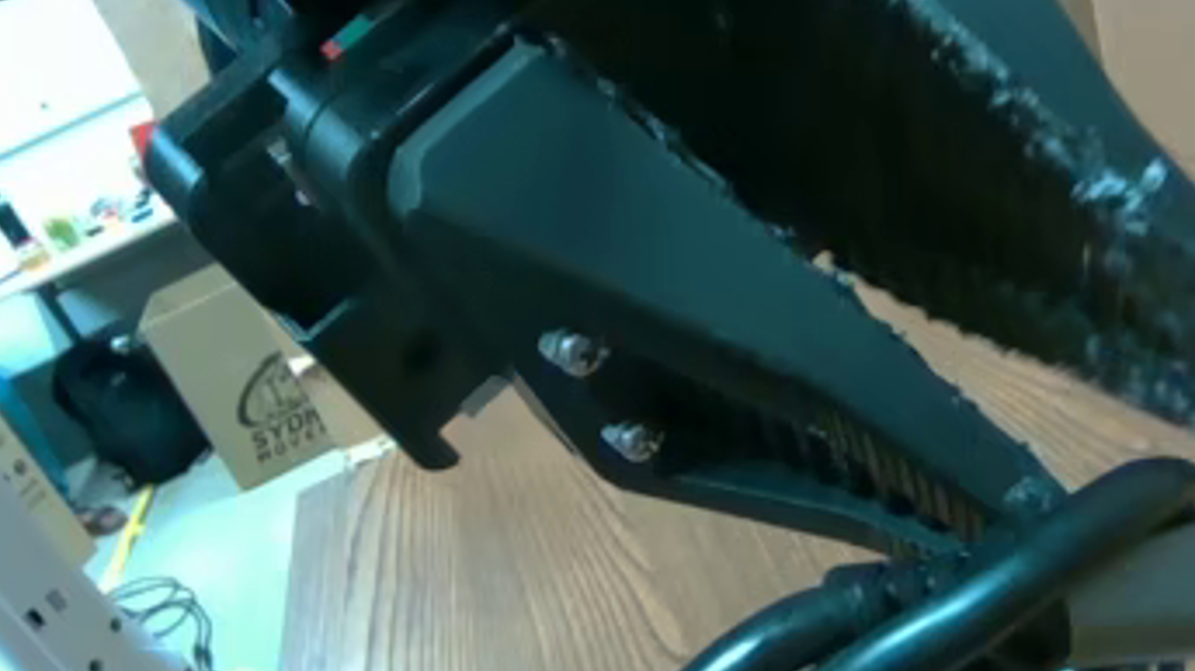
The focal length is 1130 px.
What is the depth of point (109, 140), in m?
3.698
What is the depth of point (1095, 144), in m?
0.101
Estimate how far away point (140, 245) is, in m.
3.665
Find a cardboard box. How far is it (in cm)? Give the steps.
Pixel: (220, 345)
Endpoints: (179, 281), (295, 463)
Span in pixels = sqrt((295 - 179)^2 + (463 - 281)^2) = 216 px
Real span: about 66.2 cm
Distance = focal length * real span / span in pixels = 1130 * 66.2 / 216 = 346.3 cm
